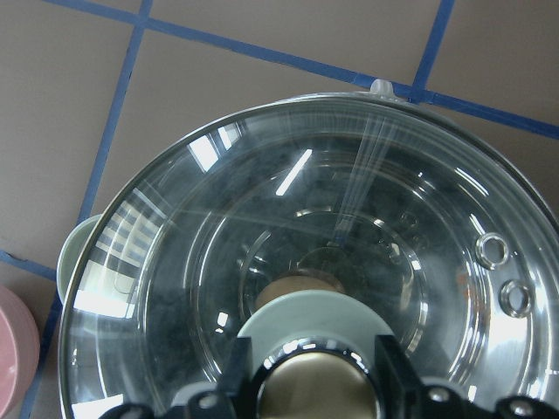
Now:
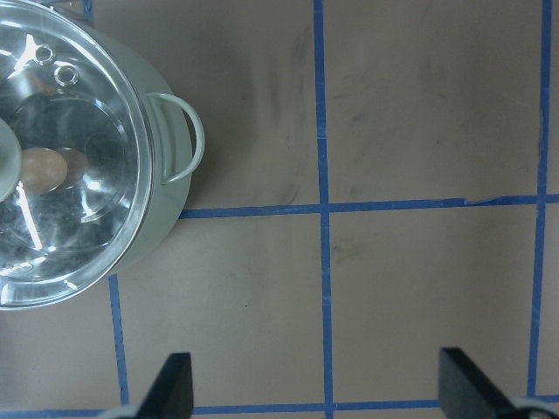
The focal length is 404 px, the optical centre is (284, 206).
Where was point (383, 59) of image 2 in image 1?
out of view
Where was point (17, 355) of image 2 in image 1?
out of view
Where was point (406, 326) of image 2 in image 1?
out of view
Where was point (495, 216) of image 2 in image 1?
out of view
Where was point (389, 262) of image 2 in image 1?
out of view
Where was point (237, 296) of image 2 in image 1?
out of view
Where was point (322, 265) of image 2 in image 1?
out of view
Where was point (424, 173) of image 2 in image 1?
out of view
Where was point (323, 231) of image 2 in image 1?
out of view
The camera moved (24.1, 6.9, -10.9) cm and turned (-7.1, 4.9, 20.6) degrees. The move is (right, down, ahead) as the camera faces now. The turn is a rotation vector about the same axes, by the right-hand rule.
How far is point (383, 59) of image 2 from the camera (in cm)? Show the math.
Match in image 1: out of view, so can't triangulate
Estimated depth: about 41.9 cm
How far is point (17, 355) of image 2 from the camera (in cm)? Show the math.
Match in image 1: out of view, so can't triangulate
Estimated depth: about 47.7 cm
